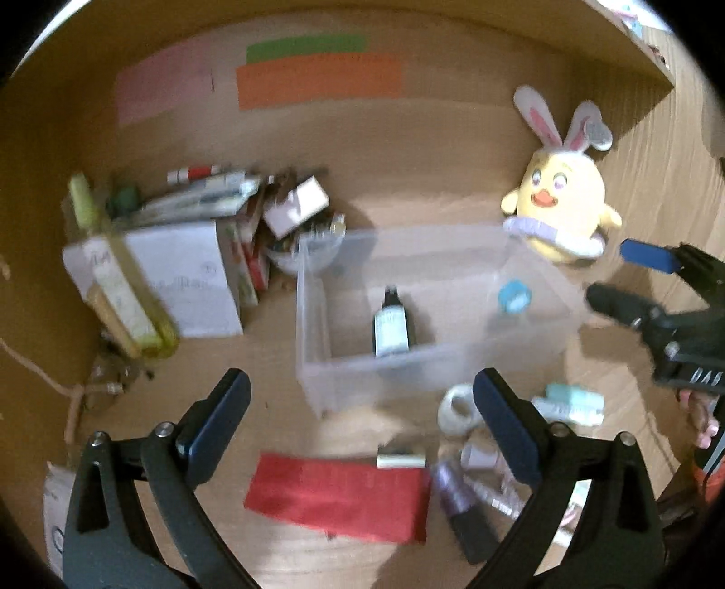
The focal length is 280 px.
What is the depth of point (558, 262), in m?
0.367
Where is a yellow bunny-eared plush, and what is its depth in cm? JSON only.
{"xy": [561, 213], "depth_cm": 29.8}
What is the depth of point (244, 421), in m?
0.210
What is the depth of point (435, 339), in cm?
27.5
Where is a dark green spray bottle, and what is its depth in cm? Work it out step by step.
Position in the image: (390, 324)
Edges: (372, 322), (408, 320)
Size in the image = sqrt((408 - 372)^2 + (322 - 320)^2) = 36 px
Actual size: about 3.3 cm
Depth = focal length * actual size / size in the image = 280 * 3.3 / 36 = 25.7 cm
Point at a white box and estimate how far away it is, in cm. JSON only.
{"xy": [181, 276], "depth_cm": 22.9}
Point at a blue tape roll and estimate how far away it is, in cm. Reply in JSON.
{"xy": [514, 297], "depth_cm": 27.8}
